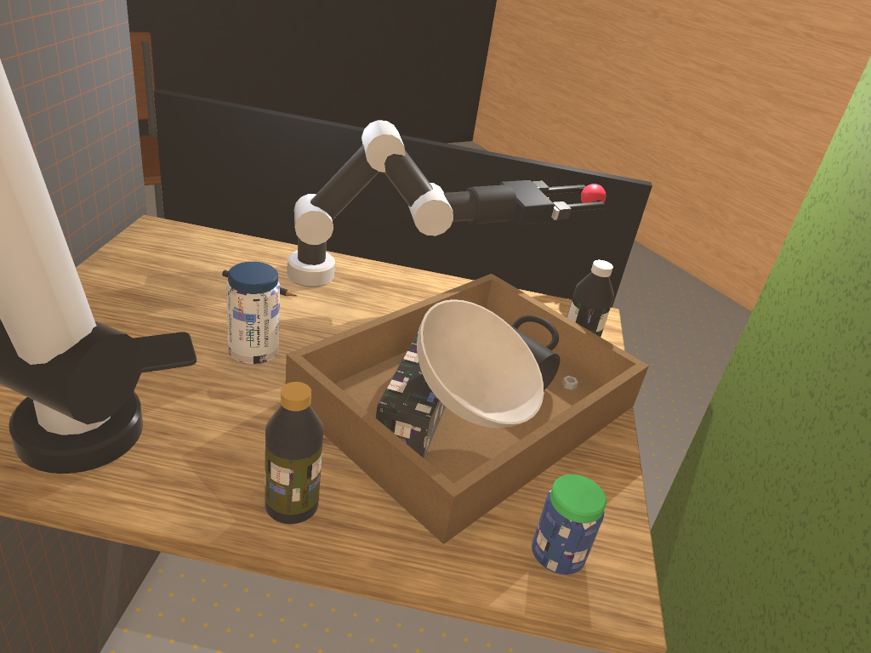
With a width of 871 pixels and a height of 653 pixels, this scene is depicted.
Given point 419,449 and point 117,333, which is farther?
point 419,449

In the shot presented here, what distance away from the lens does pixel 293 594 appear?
166.8cm

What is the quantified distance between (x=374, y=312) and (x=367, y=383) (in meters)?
0.191

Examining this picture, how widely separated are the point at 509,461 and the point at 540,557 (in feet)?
0.351

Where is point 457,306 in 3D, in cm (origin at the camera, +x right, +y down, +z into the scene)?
(2.8, -2.6, 90.6)

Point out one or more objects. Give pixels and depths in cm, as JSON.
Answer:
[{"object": "jar", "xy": [569, 524], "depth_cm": 70.3}, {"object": "bowl", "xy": [478, 365], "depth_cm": 92.6}]

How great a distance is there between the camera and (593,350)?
1020mm

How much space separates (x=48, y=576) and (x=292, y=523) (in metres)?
0.740

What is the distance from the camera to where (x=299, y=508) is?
74.3 centimetres

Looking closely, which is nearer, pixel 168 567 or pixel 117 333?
pixel 117 333

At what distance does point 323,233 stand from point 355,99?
3.185 m

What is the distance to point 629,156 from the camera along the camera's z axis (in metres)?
3.625

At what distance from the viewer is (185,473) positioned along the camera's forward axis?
31.17 inches

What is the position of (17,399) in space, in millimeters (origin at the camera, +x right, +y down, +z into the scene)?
(-515, 90, 852)

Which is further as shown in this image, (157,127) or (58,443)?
(157,127)

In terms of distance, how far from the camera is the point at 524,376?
916 mm

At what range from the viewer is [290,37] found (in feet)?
12.022

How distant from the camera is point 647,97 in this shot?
3.454 metres
